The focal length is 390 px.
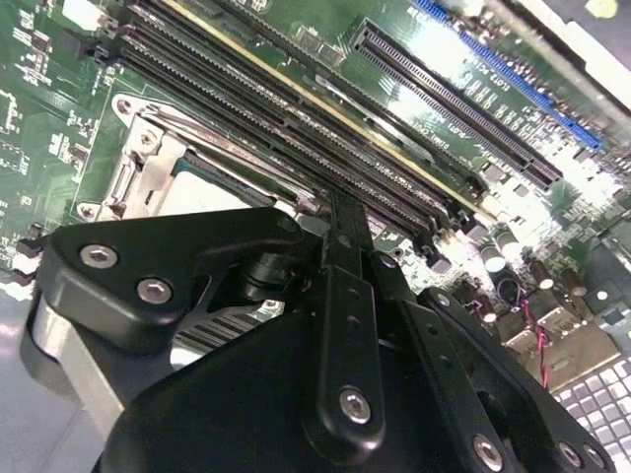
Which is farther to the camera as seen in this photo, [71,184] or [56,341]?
[71,184]

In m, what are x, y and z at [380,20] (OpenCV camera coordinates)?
(0.021, -0.069, 0.125)

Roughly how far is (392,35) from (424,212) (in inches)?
2.69

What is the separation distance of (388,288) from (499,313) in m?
0.112

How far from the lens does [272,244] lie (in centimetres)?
10.3

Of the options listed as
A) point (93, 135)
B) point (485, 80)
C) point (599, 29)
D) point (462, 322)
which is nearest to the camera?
point (599, 29)

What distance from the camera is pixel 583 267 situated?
6.95 inches

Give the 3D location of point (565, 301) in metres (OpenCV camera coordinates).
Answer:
(0.114, 0.030, 0.175)

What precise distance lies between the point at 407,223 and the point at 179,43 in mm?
108

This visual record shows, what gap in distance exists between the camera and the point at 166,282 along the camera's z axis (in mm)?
74

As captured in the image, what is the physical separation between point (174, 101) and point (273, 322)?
3.98 inches

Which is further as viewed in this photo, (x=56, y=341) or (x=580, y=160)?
(x=580, y=160)

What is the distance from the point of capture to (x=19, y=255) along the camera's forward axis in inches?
6.67

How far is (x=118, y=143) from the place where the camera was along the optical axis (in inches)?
6.12

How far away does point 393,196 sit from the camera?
6.20 inches

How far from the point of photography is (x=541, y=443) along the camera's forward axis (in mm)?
78

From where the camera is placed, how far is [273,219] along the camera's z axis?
111 mm

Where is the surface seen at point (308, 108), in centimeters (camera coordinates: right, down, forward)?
(-0.2, -4.5, 14.1)

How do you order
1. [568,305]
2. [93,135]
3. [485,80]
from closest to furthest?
1. [485,80]
2. [93,135]
3. [568,305]

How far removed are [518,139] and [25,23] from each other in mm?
175

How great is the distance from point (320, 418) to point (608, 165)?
6.05 inches

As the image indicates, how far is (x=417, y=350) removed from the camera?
0.277ft

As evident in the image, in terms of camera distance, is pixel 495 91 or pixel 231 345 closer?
pixel 231 345
